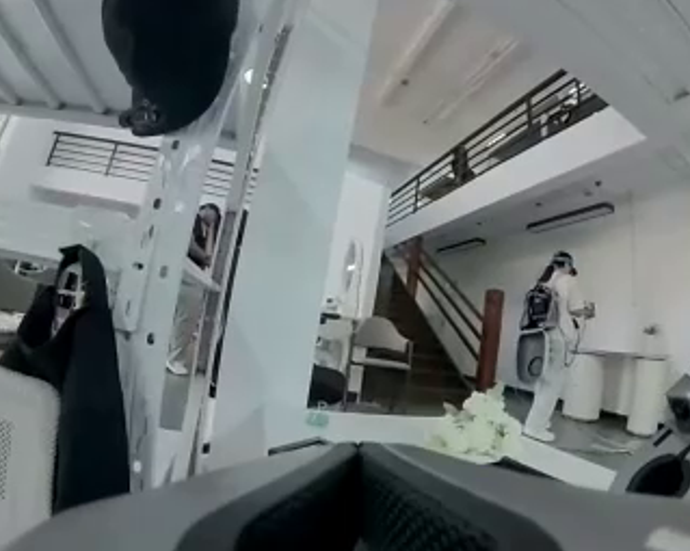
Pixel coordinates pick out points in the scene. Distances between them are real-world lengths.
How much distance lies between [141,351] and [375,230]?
2.913 meters

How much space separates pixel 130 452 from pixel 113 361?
90 millimetres

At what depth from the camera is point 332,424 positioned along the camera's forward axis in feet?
2.097

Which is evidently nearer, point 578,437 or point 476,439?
point 476,439

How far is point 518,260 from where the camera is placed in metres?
4.150

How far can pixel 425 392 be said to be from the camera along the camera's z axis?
3493mm

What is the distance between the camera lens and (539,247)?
3.881 metres

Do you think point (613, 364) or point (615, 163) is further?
point (613, 364)

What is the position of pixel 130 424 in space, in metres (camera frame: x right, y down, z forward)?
(-0.193, 0.132, 0.249)

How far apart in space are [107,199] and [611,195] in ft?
22.831

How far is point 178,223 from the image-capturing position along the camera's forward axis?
28.4cm

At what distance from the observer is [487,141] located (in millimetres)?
4116

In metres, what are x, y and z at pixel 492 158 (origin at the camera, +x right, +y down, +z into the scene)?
(1.940, -1.571, 3.959)

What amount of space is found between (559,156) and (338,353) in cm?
283.2

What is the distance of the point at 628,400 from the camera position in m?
2.541

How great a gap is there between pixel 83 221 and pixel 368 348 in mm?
2679

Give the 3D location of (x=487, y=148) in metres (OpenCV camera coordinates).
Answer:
(1.876, -1.711, 3.939)

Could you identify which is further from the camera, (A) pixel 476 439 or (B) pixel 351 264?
(B) pixel 351 264

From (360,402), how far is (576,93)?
3.917 meters

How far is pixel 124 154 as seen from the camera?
466.4 cm

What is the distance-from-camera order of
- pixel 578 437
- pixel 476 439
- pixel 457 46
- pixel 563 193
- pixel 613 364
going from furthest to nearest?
pixel 457 46 > pixel 563 193 > pixel 613 364 > pixel 578 437 > pixel 476 439

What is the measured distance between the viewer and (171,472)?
58.5cm

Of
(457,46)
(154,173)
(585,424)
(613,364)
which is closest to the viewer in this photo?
(154,173)
